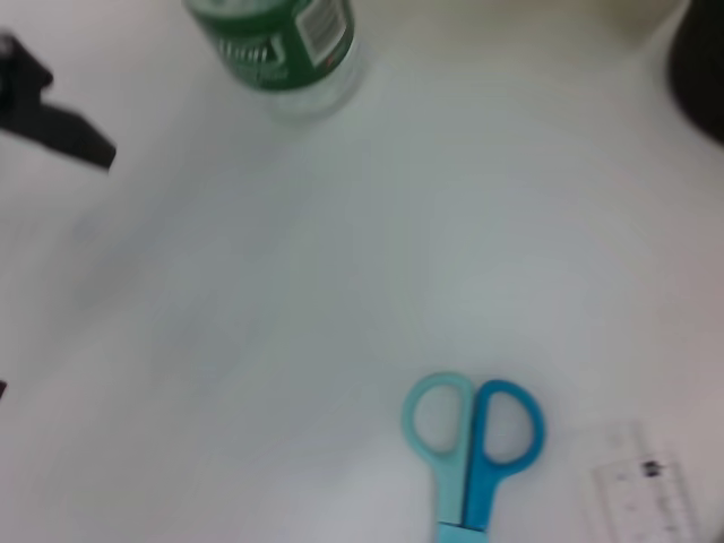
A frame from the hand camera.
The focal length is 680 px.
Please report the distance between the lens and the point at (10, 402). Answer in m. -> 0.293
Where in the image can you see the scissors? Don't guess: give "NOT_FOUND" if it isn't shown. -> (475, 454)
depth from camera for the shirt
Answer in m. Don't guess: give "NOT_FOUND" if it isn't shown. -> NOT_FOUND
